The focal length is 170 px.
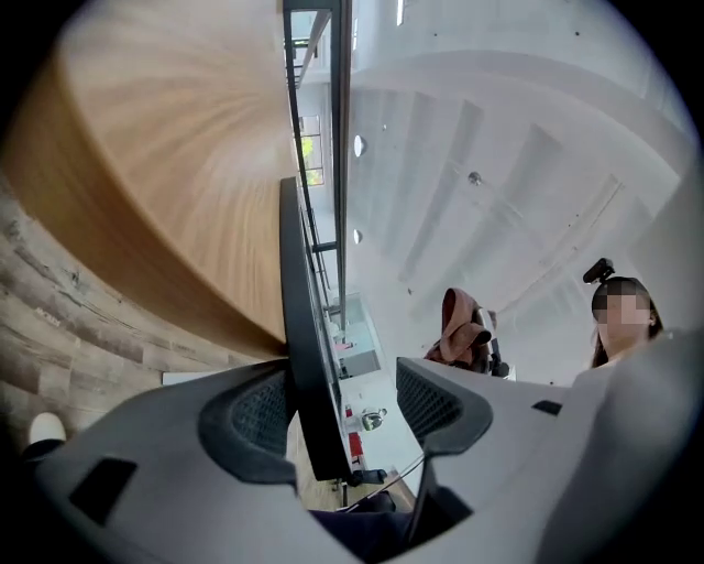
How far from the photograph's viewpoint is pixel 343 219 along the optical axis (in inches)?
44.51
